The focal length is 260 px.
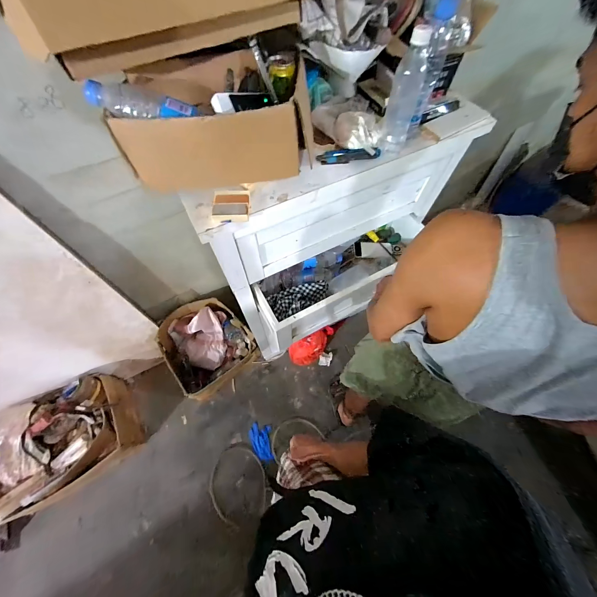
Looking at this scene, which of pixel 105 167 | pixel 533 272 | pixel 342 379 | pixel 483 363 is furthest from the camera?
pixel 342 379

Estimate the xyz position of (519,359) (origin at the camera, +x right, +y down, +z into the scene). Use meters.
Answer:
(0.265, 0.073, 0.312)

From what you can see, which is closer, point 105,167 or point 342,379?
point 105,167

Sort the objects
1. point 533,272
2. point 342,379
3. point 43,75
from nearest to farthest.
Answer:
point 533,272 → point 43,75 → point 342,379

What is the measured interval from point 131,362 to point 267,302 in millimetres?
1134

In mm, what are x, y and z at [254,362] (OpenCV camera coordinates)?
(-268, 392, 1581)

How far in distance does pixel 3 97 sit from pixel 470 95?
1940 millimetres

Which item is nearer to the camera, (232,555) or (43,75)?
(43,75)

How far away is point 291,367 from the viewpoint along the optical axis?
1.582 m

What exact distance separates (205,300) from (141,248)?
46.6cm

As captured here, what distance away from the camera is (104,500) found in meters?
1.256

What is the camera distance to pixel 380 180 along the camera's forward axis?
67.3 centimetres

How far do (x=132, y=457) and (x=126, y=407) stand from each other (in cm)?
24.9

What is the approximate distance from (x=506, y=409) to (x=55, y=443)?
1.718m

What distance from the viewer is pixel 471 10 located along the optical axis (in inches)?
22.17

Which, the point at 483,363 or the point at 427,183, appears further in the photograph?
the point at 427,183

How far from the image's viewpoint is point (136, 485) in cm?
128.5

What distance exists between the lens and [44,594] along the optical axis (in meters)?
1.106

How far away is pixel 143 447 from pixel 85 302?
0.847 metres

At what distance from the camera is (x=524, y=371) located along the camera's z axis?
322 millimetres

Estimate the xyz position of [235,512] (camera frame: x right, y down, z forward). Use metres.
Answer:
(-0.310, 1.053, 1.279)

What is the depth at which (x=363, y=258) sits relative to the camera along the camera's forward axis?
1.008m

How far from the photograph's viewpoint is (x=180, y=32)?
0.406m
